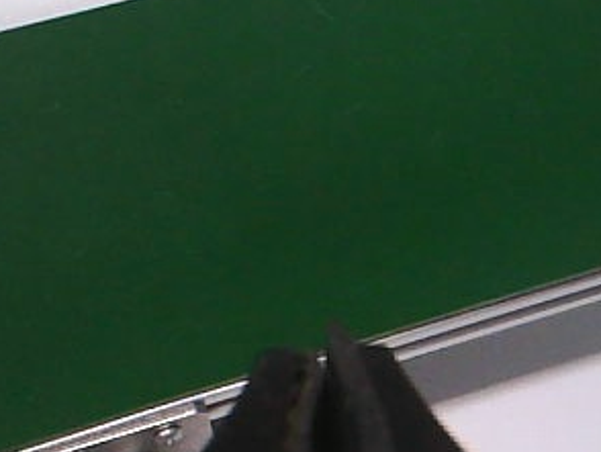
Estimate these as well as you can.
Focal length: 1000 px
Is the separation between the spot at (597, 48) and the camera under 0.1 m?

No

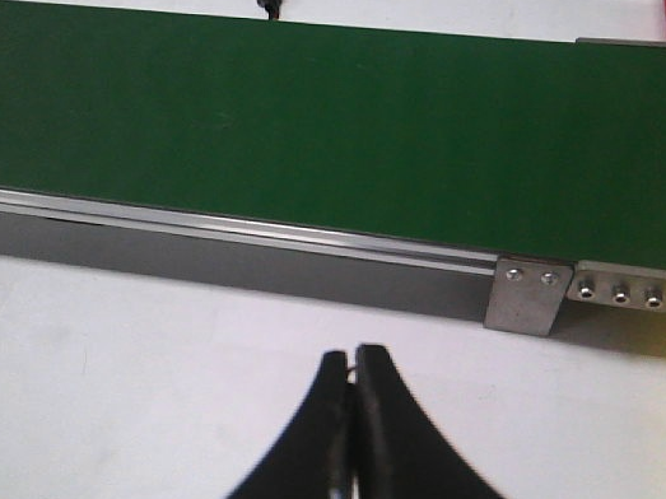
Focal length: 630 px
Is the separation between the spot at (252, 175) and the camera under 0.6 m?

Yes

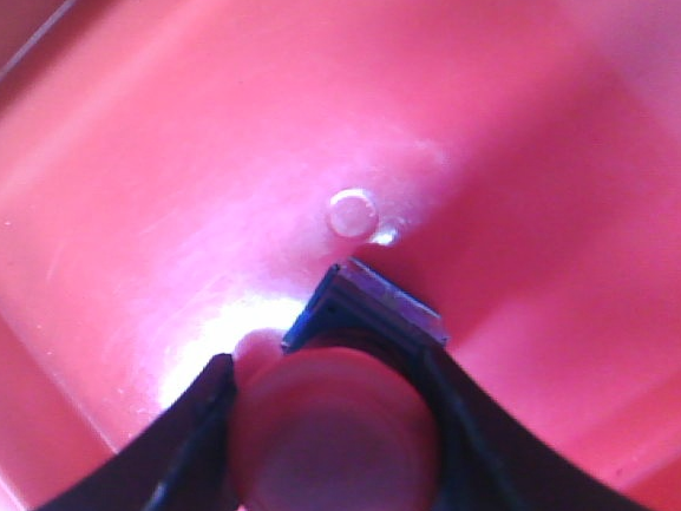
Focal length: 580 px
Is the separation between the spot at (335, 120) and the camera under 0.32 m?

Yes

